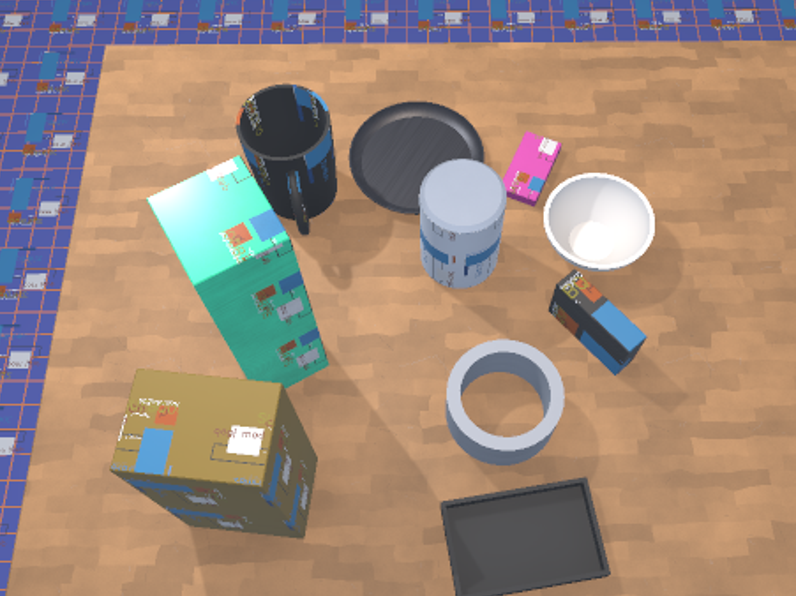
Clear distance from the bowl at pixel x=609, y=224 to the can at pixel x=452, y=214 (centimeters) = 4.1
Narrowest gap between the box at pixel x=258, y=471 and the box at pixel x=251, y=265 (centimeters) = 4.5
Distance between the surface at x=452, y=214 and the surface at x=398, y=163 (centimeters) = 17.4
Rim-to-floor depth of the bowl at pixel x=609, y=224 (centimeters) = 3.9
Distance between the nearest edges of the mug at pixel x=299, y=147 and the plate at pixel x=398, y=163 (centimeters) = 1.5
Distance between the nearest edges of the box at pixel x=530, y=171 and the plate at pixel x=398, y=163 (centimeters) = 2.2
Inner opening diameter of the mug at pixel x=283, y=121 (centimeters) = 7.7
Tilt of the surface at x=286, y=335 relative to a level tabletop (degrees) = 90
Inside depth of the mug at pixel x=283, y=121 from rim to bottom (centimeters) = 10.3
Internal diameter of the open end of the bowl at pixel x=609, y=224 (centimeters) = 9.5
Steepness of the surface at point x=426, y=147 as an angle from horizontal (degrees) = 0
